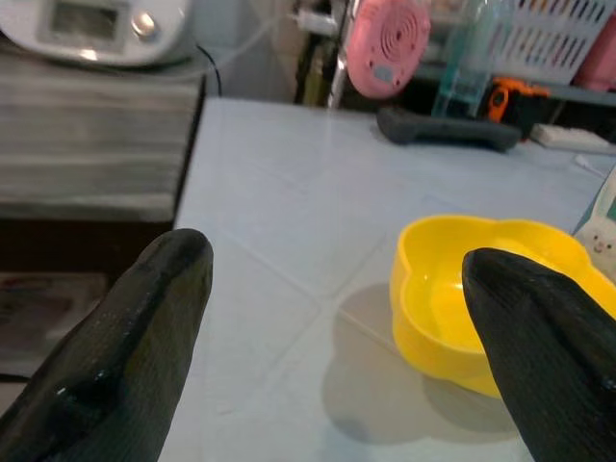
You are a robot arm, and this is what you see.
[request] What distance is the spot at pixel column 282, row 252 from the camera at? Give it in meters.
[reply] 0.28 meters.
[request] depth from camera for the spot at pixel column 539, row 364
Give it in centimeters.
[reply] 7 centimeters.
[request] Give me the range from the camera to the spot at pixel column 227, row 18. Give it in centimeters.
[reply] 85 centimeters.
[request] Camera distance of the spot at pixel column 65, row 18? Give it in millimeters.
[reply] 585 millimeters.
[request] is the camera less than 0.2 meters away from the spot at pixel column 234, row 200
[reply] Nope.
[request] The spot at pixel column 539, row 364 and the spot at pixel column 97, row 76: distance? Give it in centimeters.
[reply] 68 centimeters.
